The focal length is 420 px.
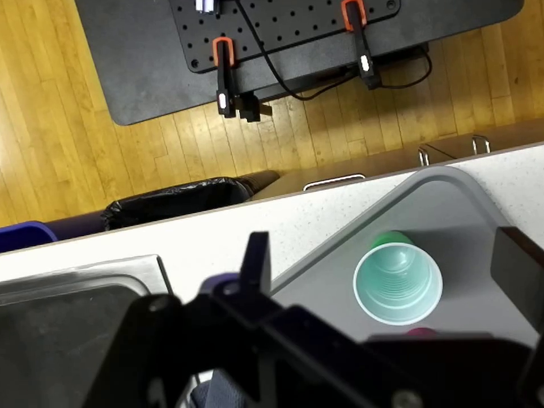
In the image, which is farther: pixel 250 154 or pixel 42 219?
pixel 42 219

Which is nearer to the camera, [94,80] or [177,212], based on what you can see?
[177,212]

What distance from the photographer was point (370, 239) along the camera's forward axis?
55.0cm

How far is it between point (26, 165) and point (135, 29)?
49.27 inches

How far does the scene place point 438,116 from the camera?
1.28 meters

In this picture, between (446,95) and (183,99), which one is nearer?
(183,99)

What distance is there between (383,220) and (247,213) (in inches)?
7.32

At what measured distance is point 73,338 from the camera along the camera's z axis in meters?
0.69

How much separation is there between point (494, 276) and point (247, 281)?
9.9 centimetres

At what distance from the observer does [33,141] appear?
1.60m

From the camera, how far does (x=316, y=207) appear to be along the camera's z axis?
0.56 meters

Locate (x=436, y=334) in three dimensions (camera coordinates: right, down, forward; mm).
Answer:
(223, 177, 550)

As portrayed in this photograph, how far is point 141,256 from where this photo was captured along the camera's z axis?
2.071ft

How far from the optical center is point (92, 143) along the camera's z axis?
1.55 m

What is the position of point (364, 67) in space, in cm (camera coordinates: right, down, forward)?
(11.9, -17.5, 52.7)

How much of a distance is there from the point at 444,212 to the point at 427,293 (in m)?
0.13

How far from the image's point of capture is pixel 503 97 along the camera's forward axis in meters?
1.23

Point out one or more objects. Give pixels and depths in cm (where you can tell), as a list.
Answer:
- green cup [398, 283]: 51.9 cm
- purple cup [420, 331]
